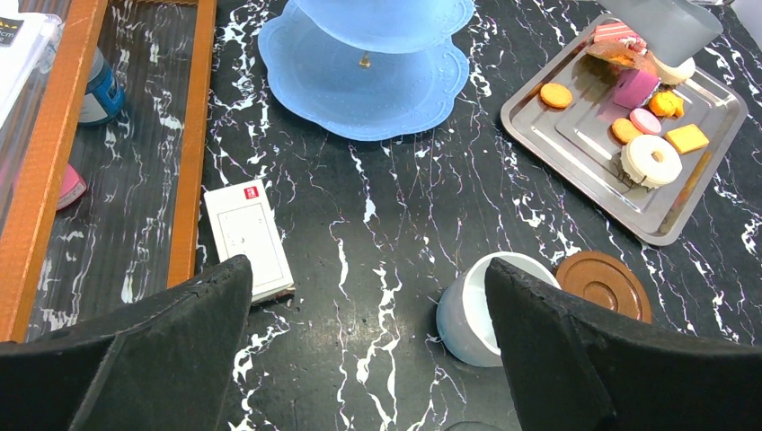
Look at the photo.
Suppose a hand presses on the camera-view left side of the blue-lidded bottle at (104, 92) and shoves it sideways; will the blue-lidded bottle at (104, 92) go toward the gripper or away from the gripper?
toward the gripper
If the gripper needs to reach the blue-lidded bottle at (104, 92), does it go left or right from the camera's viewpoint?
left
